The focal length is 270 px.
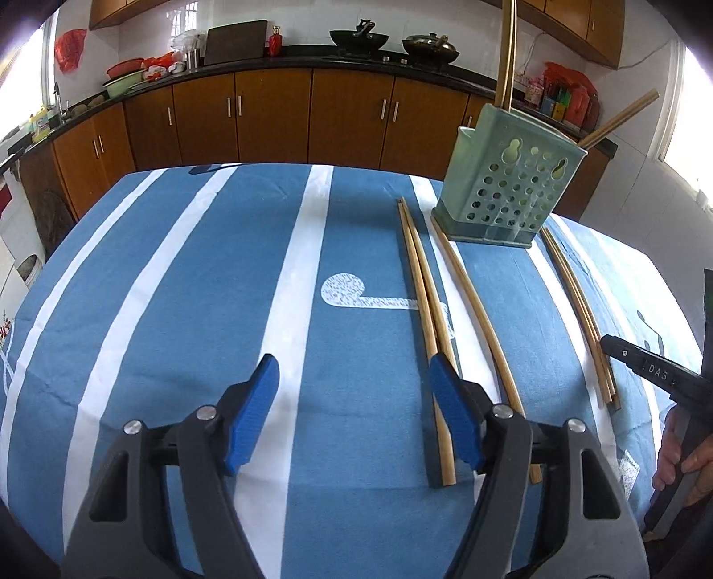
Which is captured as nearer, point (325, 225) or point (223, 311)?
point (223, 311)

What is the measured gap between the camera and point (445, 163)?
129.7 cm

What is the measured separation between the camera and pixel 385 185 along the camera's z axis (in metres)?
0.324

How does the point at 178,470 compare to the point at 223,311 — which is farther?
the point at 223,311

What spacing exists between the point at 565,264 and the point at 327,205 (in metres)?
0.306

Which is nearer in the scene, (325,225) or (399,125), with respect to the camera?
(325,225)

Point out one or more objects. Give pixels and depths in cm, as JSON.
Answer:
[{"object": "blue-and-white striped tablecloth", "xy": [223, 276], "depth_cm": 19.7}, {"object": "green perforated utensil holder", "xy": [508, 192], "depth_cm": 22.2}, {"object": "single curved stick", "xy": [481, 312], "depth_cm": 19.9}]

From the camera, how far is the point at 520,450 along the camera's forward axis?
0.182ft

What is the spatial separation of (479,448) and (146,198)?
0.402m

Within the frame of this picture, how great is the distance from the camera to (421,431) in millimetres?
140

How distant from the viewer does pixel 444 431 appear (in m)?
0.139

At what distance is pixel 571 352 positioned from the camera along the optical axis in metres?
0.186

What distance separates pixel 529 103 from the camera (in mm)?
1278

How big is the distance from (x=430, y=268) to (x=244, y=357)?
16.6cm

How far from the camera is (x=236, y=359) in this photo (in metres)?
0.155

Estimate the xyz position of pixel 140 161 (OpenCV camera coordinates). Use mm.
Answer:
(-1326, -802, 1151)

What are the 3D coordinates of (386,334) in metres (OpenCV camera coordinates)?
(0.021, 0.029, 0.182)

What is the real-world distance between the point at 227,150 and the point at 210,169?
1167 millimetres
